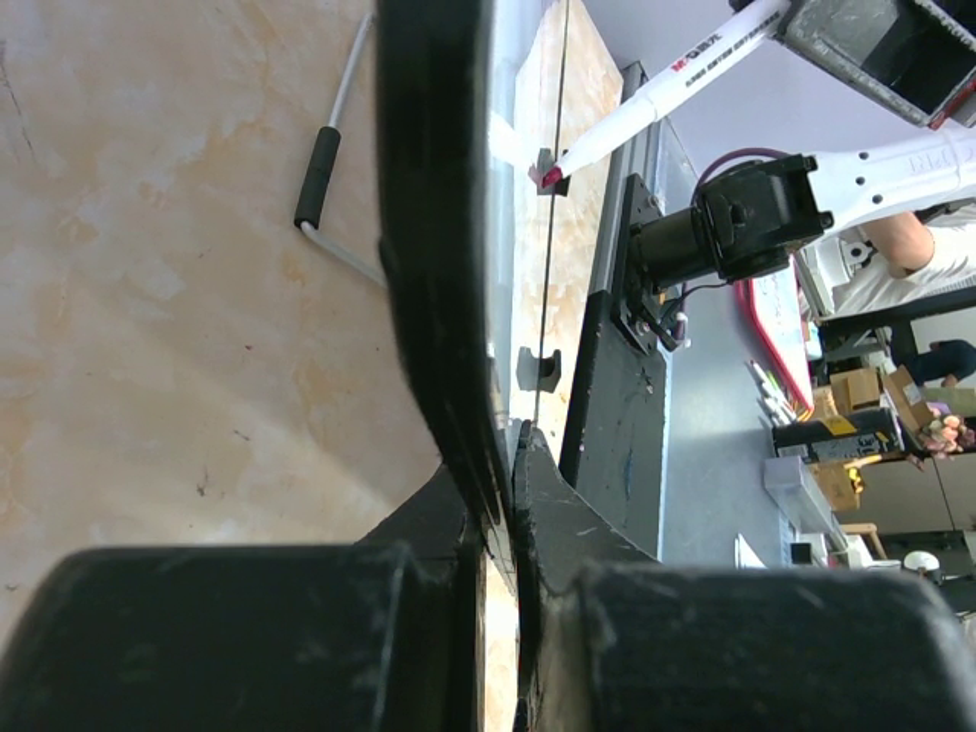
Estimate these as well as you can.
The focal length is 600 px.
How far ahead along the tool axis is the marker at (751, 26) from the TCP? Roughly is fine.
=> Approx. 9 centimeters
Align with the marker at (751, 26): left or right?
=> Right
